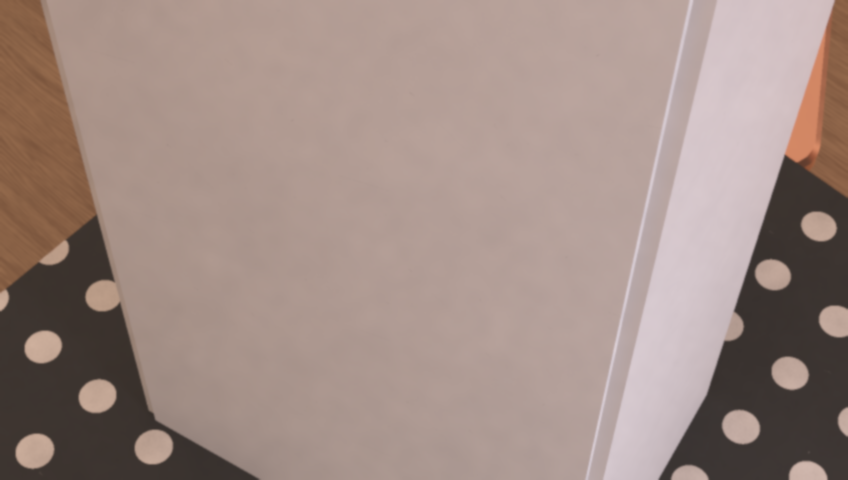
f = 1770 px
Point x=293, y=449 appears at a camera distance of 1.062 meters.
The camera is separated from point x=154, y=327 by 1.032 meters.
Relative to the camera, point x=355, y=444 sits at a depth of 1.003 meters.
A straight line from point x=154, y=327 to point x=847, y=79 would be 1.535 meters long.
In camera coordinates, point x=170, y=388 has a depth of 1.096 meters.
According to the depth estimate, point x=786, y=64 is 0.780 meters from the camera.
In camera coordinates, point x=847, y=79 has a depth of 2.360 meters.
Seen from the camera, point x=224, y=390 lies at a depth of 1.049 meters.
